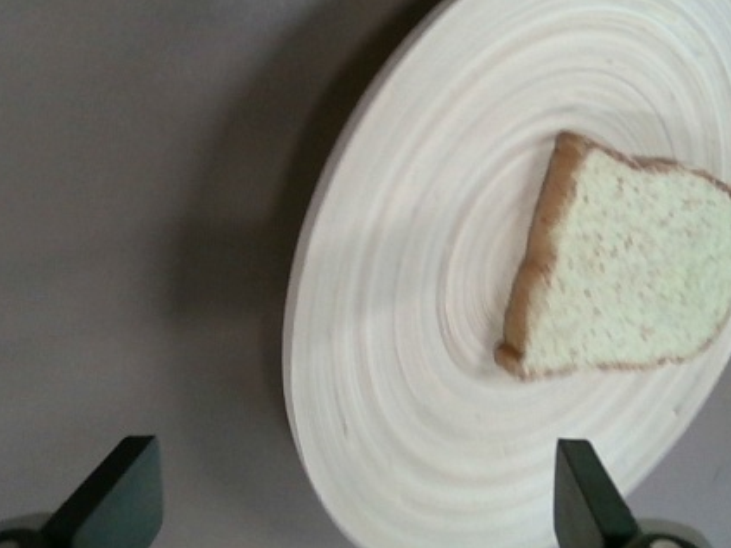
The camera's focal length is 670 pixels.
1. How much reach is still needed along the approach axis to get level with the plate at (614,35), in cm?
14.0
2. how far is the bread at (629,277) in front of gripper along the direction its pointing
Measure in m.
0.175
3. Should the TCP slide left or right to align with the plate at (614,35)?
right
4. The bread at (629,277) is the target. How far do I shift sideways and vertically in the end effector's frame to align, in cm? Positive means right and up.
(+12.6, +2.1)
